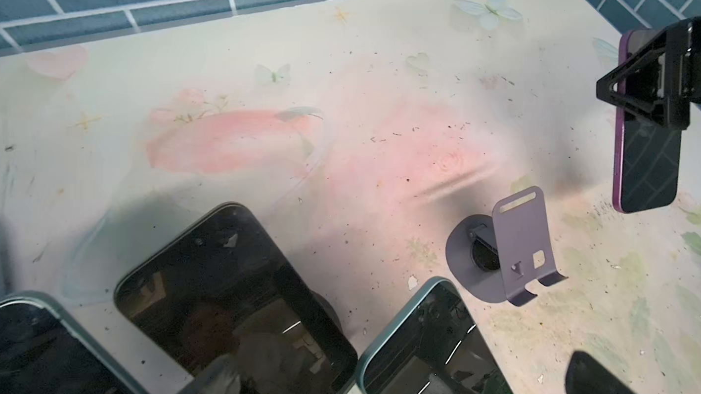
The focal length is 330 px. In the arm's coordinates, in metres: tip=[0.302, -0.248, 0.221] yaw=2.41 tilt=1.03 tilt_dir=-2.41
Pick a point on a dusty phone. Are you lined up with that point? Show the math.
Dusty phone: at (647, 144)
Where the gripper would land, going straight down: (366, 382)
Offset right in the picture ≈ 0.223 m
Offset up in the picture ≈ 0.156 m
Picture right, in the arm's axes = (cos(yaw), sin(yaw)) = (cos(2.41), sin(2.41)) = (-0.744, 0.668)
Picture up, in the arm's axes = (-sin(yaw), cos(yaw)) = (-0.668, -0.744)
Move = offset right × picture right + offset up × picture up = 0.223 × (-0.744, 0.668) + 0.156 × (-0.668, -0.744) = (-0.270, 0.033) m
Target = tip + move = (0.302, -0.248) + (-0.270, 0.033) = (0.032, -0.215) m
Length of the move = √((-0.270)² + 0.033²) = 0.272 m
Lined up (within 0.02 m)? 0.272 ≥ 0.02, so no
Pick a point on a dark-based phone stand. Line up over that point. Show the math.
Dark-based phone stand: at (506, 233)
Where the gripper would land, going straight down: (366, 382)
Offset right in the picture ≈ 0.116 m
Offset up in the picture ≈ 0.100 m
Picture right, in the arm's axes = (cos(yaw), sin(yaw)) = (cos(2.41), sin(2.41)) = (-0.744, 0.668)
Picture up, in the arm's axes = (-sin(yaw), cos(yaw)) = (-0.668, -0.744)
Move = offset right × picture right + offset up × picture up = 0.116 × (-0.744, 0.668) + 0.100 × (-0.668, -0.744) = (-0.153, 0.003) m
Target = tip + move = (0.302, -0.248) + (-0.153, 0.003) = (0.149, -0.245) m
Length of the move = √((-0.153)² + 0.003²) = 0.153 m
Already lined up (within 0.02 m)? 0.153 ≥ 0.02, so no
